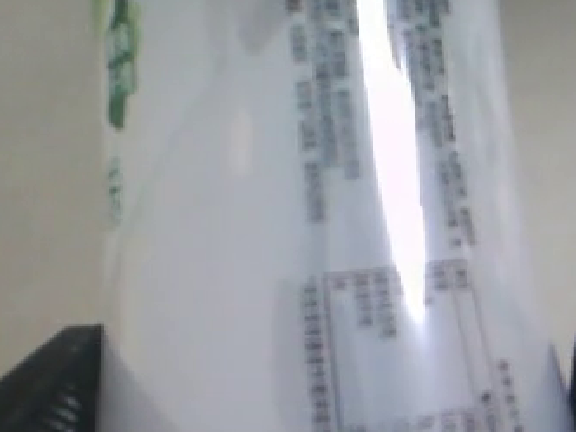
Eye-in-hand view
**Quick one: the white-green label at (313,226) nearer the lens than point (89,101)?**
Yes

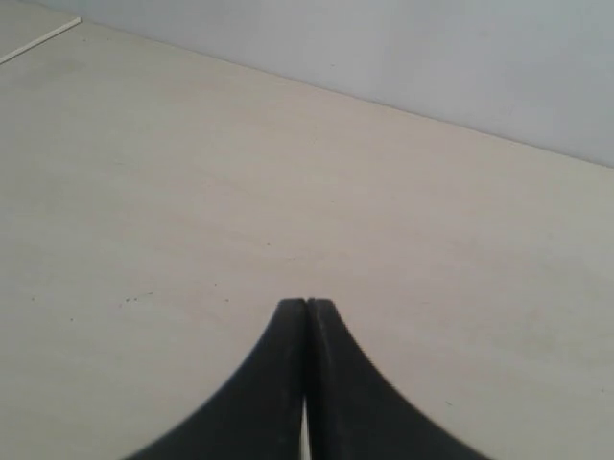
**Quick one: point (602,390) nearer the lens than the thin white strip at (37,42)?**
Yes

